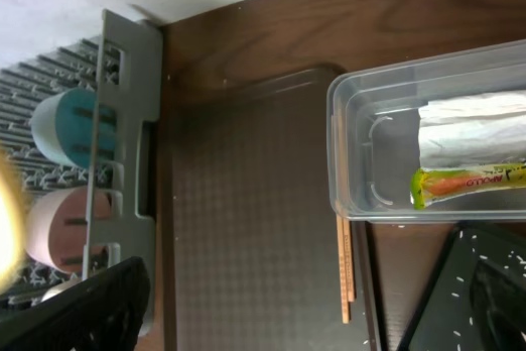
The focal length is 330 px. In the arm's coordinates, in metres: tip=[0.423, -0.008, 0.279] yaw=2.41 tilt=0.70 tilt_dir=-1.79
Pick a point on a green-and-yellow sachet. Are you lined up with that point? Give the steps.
Green-and-yellow sachet: at (487, 179)
Spot straight below the gripper: (408, 242)
Gap right in the image: about 0.078 m
Gap up in the image: about 0.060 m
Image right, in the arm's axes = (cos(yaw), sin(yaw)) = (cos(2.41), sin(2.41)) = (-0.744, 0.668)
Image up, in the arm's axes = (-sin(yaw), cos(yaw)) = (-0.668, -0.744)
Move = gap right * image right + gap up * image up = 0.078 * (-0.744, 0.668) + 0.060 * (-0.668, -0.744) = (-0.098, 0.007) m
New position = tip + move = (0.423, -0.008) + (-0.098, 0.007) = (0.325, -0.001) m
Distance to move = sqrt((-0.098)^2 + 0.007^2) = 0.098 m
Lined up (within 0.02 m)? 0.098 >= 0.02, so no
